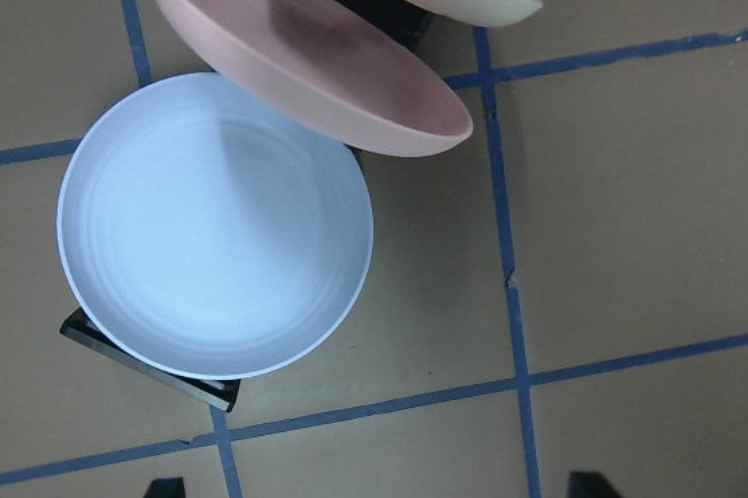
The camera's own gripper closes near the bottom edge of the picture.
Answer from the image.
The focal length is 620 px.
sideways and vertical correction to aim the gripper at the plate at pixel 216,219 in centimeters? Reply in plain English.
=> Move 9 cm to the left and 6 cm up.
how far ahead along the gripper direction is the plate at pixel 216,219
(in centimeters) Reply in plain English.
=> 28 cm from the fingertips.
